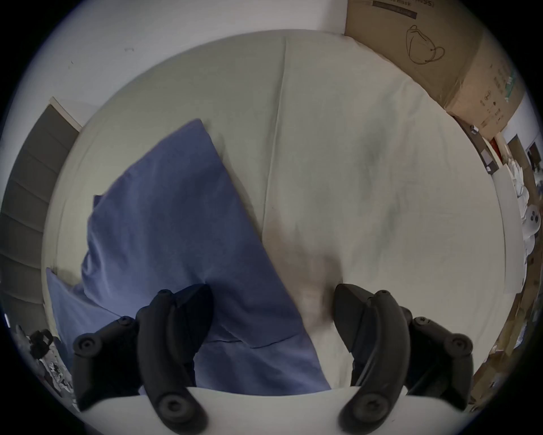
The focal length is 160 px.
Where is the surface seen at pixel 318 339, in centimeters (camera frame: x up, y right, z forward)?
(-8.0, 3.1, 8.3)

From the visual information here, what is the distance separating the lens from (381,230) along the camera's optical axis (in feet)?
0.330

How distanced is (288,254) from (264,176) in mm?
59

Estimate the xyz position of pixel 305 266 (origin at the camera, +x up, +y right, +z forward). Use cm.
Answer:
(-3.1, 2.2, 9.8)

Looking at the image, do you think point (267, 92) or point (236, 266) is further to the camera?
point (267, 92)

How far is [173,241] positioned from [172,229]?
0.010m

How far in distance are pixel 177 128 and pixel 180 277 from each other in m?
0.161

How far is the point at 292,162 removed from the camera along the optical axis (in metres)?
0.120

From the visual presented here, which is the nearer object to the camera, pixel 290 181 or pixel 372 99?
pixel 290 181

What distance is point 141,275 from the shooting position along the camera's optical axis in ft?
0.346

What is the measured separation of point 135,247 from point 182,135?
116mm

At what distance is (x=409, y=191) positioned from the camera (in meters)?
0.107

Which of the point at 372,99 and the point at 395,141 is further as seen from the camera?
the point at 372,99

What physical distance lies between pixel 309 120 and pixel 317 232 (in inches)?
4.22

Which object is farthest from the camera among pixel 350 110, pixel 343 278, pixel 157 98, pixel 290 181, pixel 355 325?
pixel 157 98

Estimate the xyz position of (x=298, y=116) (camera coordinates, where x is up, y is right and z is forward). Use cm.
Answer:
(9.8, 2.6, 13.6)

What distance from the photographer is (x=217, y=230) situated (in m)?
0.103

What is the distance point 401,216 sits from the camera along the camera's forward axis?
4.02 inches

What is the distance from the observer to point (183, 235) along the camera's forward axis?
0.351ft

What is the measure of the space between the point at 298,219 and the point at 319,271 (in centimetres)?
3.7

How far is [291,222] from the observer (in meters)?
0.106

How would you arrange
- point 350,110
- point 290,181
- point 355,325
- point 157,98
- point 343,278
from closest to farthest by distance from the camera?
point 355,325
point 343,278
point 290,181
point 350,110
point 157,98

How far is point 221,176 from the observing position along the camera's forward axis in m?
0.116
